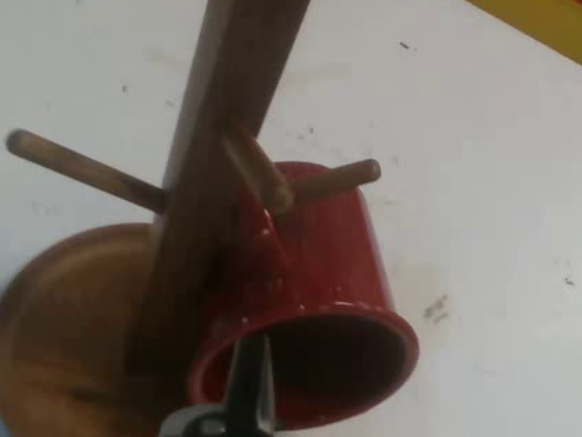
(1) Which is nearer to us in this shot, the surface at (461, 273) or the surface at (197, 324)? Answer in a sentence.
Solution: The closer one is the surface at (197, 324).
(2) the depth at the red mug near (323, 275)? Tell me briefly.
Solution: 345 mm, roughly.
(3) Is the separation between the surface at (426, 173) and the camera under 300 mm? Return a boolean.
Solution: False
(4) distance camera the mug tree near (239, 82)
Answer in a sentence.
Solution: I'd estimate 258 mm.
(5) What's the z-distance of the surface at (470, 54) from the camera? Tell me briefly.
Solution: Approximately 675 mm.
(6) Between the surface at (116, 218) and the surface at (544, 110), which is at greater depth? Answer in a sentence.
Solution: The surface at (544, 110) lies farther out.
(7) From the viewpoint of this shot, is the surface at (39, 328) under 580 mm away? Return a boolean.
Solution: True
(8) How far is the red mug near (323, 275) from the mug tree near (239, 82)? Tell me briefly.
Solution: Around 113 mm, point to point.
